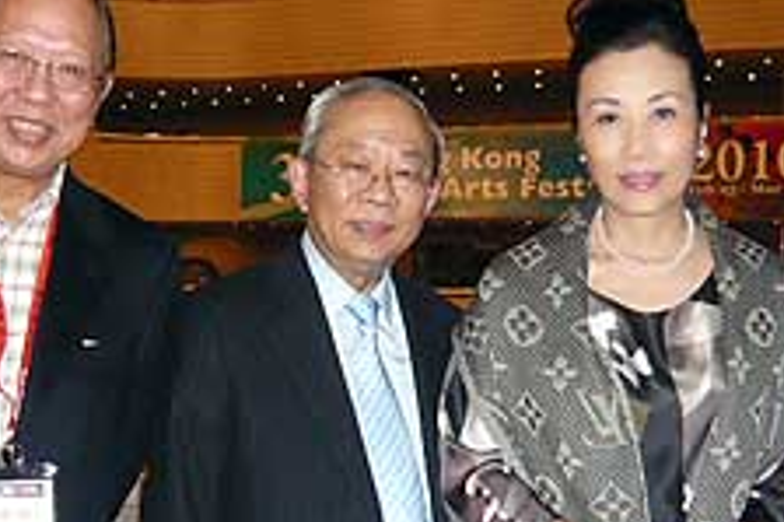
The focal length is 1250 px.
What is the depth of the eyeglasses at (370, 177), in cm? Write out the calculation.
Edges: (324, 175), (435, 183)
Real size ≈ 14.0 cm
Size in pixels = √((435 − 324)² + (183 − 175)²) = 111 px
Depth = focal length × real size / size in pixels = 1250 × 14.0 / 111 = 157.7 cm
